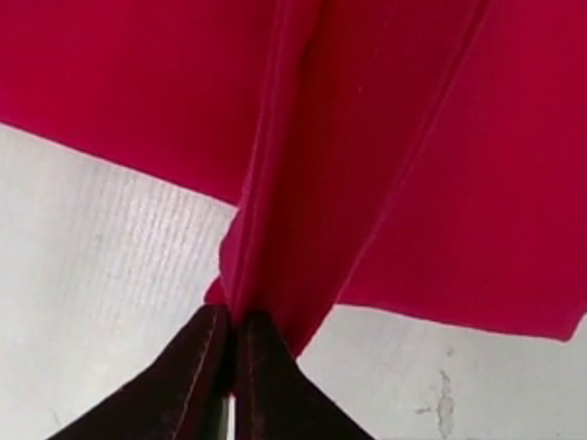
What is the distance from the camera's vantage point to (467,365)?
0.927ft

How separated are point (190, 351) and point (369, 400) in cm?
18.3

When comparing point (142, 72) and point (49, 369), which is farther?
point (49, 369)

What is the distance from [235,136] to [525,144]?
9.2 centimetres

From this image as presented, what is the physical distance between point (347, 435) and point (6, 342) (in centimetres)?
22.2

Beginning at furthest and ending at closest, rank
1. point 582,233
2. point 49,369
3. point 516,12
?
point 49,369, point 582,233, point 516,12

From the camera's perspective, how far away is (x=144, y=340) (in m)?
0.277

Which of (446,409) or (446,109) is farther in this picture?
(446,409)

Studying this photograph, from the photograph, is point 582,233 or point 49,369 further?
point 49,369

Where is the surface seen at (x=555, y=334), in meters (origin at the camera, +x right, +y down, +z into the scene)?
(0.091, 0.040, 0.266)

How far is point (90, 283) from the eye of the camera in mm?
269

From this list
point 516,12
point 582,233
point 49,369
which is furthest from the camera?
point 49,369

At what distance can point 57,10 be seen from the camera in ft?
0.773

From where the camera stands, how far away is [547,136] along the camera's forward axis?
0.239m

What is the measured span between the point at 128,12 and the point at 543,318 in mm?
171

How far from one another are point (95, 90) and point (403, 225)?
10.9 cm

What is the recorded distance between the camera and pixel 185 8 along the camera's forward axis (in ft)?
0.774

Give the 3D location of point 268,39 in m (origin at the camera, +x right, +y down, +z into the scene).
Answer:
(-0.008, -0.056, 0.237)

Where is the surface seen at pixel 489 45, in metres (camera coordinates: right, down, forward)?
(0.058, -0.052, 0.229)

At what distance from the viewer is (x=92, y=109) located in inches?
9.70

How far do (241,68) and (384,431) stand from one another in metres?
0.147

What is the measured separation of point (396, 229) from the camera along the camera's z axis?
0.244 metres

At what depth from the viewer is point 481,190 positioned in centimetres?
24.3
